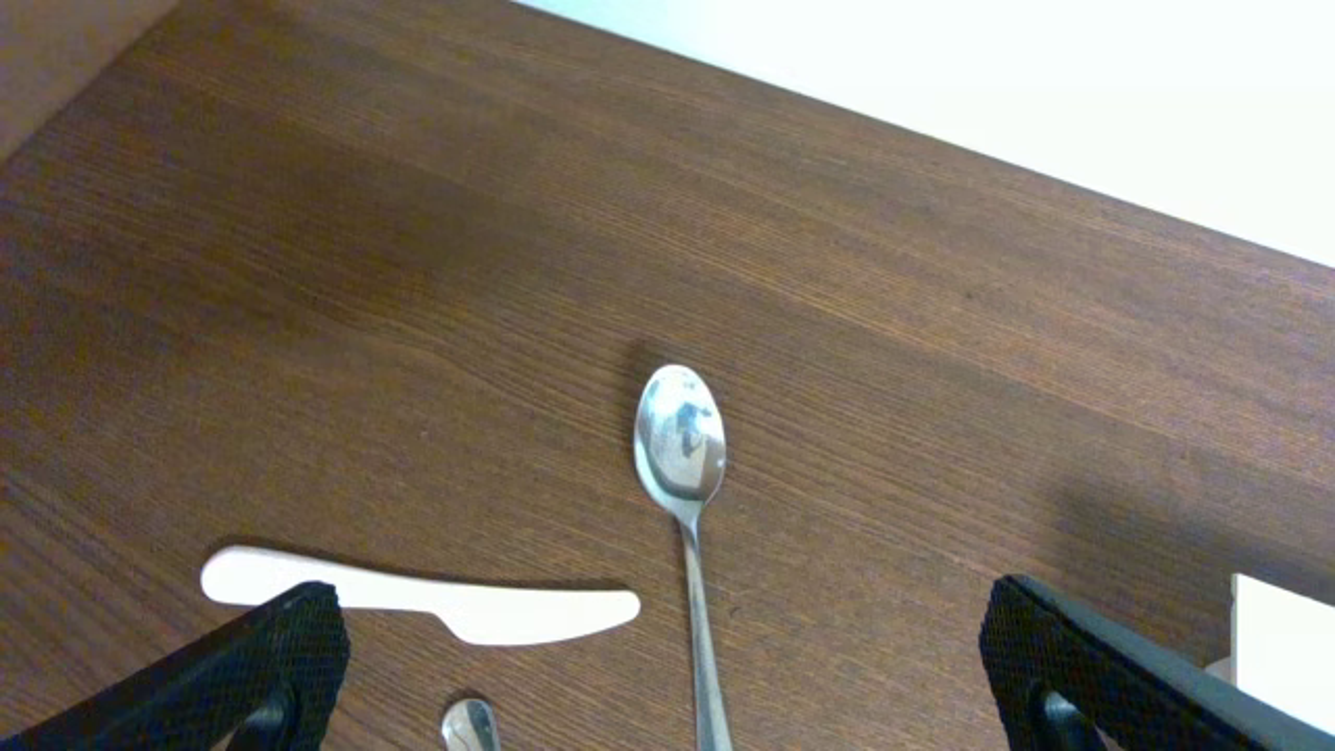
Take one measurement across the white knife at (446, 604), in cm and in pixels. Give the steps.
Physical span ≈ 17.2 cm
Endpoints: (201, 576), (617, 625)
Span in the image = √((617 − 201)² + (625 − 576)²) = 419 px
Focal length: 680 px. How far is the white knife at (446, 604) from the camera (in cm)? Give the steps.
Distance = focal length × physical span ÷ span in the image = 680 × 17.2 ÷ 419 = 27.9 cm
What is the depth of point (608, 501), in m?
0.301
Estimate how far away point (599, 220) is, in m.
0.369
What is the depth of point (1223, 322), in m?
0.361
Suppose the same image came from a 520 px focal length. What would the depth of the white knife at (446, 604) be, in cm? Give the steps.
Distance = focal length × physical span ÷ span in the image = 520 × 17.2 ÷ 419 = 21.3 cm
